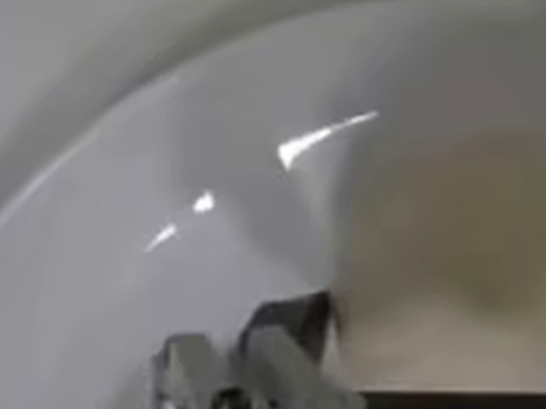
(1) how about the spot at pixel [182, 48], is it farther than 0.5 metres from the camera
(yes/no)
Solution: No.
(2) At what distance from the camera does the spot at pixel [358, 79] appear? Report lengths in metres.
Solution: 0.227 metres.
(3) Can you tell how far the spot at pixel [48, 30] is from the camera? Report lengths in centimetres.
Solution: 25.1 centimetres.
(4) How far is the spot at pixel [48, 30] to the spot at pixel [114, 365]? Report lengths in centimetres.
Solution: 9.3 centimetres.
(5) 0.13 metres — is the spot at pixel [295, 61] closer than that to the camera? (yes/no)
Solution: No.
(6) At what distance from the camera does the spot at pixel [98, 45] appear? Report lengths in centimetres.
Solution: 24.9 centimetres.
